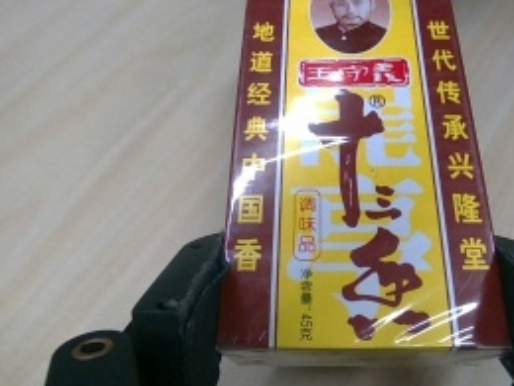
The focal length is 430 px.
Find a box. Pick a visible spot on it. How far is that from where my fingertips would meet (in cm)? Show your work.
Where the fingertips would meet: at (357, 262), depth ≈ 11.2 cm
Box: at (360, 286), depth ≈ 7.9 cm
Ahead = object depth - fingertip depth = 7.9 - 11.2 = -3.3 cm
Right of the fingertips ≈ -0.2 cm
Down from the fingertips ≈ 0.2 cm
Total distance = √(ahead² + right² + down²) = √((-3.3)² + (-0.2)² + 0.2²) = 3.3 cm
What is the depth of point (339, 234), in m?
0.083
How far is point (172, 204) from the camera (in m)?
0.155
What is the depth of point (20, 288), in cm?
14.6
